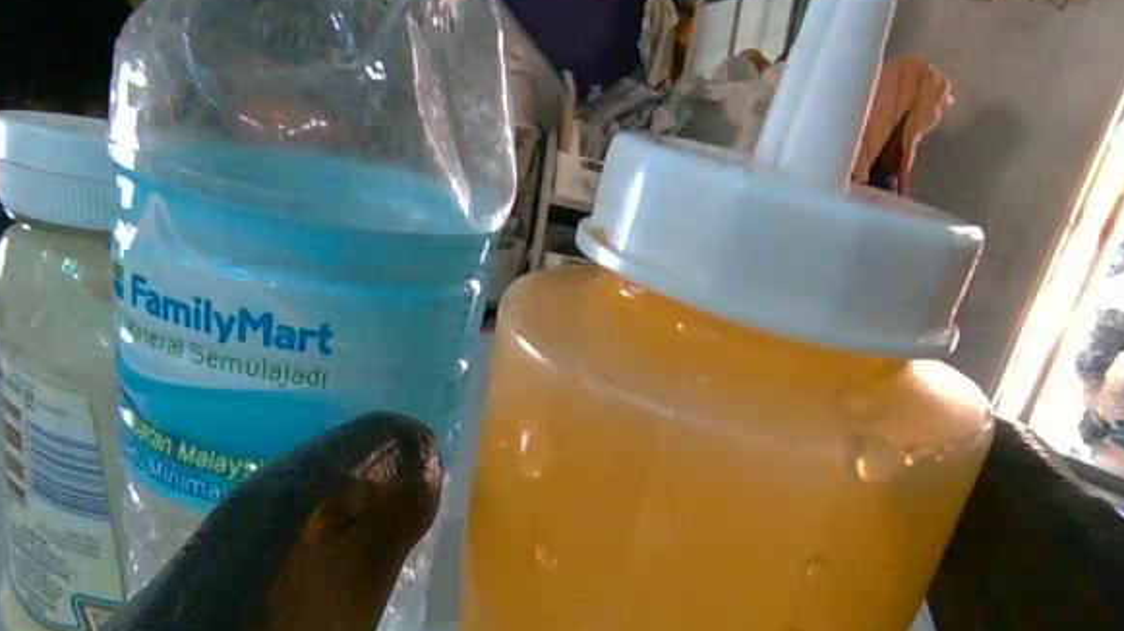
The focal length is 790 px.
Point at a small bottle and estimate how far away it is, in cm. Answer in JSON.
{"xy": [730, 450], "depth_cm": 6.6}
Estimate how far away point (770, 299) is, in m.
0.07
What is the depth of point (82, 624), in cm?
17.9
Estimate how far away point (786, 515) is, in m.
0.07
